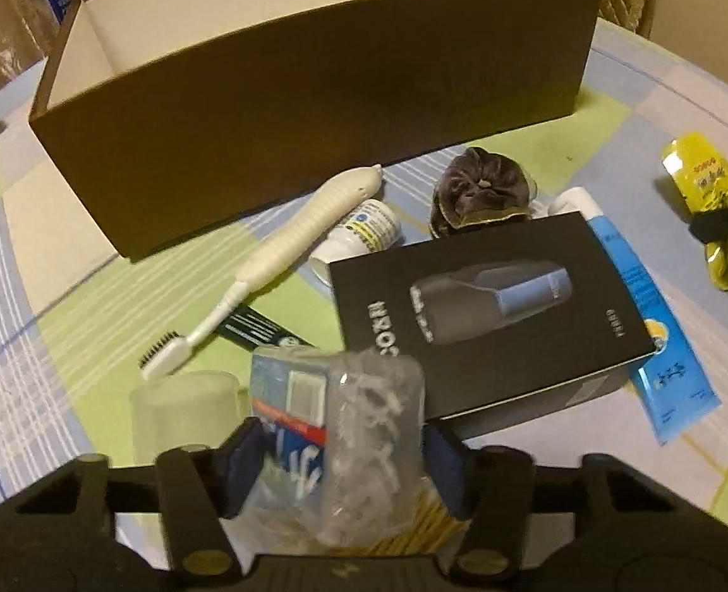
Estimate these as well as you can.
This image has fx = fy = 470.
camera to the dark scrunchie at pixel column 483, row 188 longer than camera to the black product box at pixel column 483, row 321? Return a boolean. true
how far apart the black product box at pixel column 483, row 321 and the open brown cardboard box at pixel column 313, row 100 0.140 meters
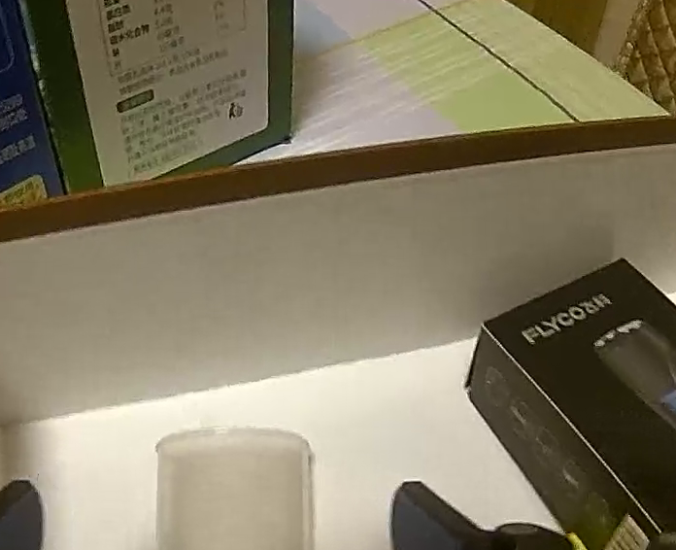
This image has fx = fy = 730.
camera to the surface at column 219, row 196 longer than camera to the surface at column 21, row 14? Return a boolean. false
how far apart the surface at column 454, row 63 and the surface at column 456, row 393 0.237 meters
